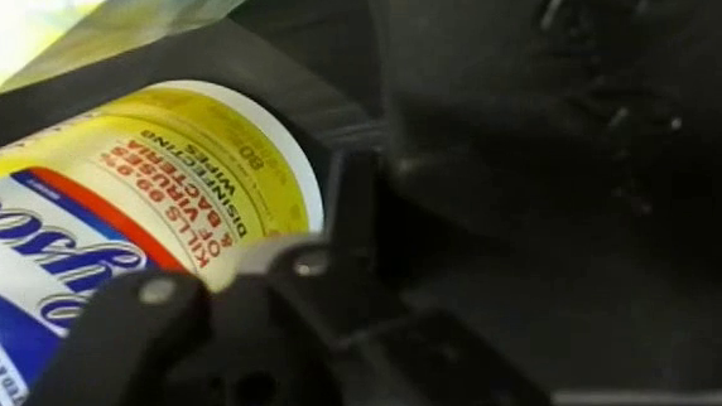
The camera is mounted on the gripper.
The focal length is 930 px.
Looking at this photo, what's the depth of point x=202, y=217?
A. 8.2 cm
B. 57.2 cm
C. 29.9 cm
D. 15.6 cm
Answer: C
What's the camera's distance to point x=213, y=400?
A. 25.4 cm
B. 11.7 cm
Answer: B
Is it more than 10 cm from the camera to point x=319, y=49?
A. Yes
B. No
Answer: A
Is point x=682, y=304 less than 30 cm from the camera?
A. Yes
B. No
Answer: A
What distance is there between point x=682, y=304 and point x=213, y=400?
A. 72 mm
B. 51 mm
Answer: A
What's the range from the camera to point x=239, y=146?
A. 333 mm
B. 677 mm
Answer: A
